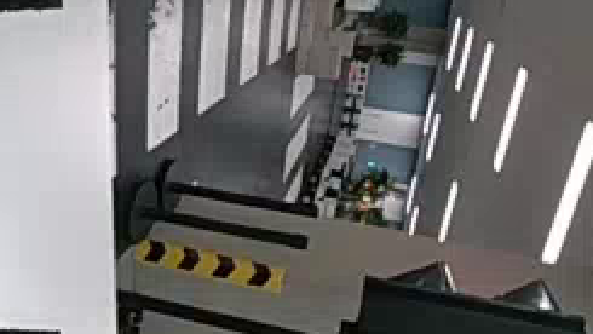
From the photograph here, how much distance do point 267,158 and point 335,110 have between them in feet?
27.335

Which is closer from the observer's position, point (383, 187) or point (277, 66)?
point (277, 66)

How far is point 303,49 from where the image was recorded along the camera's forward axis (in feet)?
22.092

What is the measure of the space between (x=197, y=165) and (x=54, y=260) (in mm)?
2943

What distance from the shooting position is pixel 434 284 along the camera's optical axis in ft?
6.386

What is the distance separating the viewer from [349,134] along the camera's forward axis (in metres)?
14.862

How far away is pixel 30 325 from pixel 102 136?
0.836 feet

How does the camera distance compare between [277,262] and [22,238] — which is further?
[277,262]

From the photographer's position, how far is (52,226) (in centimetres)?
61.3

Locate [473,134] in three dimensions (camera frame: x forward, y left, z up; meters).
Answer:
(8.484, -2.772, 0.517)

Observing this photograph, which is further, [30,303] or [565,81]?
[565,81]

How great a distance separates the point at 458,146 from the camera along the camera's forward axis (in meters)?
9.418

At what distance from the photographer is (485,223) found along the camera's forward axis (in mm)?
6640

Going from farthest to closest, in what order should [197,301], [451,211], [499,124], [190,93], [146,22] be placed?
1. [451,211]
2. [499,124]
3. [190,93]
4. [197,301]
5. [146,22]

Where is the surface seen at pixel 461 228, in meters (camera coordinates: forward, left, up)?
(7.914, -2.413, -0.913)

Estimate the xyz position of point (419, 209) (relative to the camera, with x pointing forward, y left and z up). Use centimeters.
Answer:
(1240.6, -284.1, -98.5)

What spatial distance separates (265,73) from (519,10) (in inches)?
151.23

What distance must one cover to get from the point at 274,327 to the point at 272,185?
483.8 cm

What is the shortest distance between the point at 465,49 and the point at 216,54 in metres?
8.194

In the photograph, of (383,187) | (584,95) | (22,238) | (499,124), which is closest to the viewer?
(22,238)

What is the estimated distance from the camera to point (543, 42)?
5681mm

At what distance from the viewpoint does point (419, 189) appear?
42.735 ft

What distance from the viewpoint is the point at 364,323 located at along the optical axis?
1800 mm
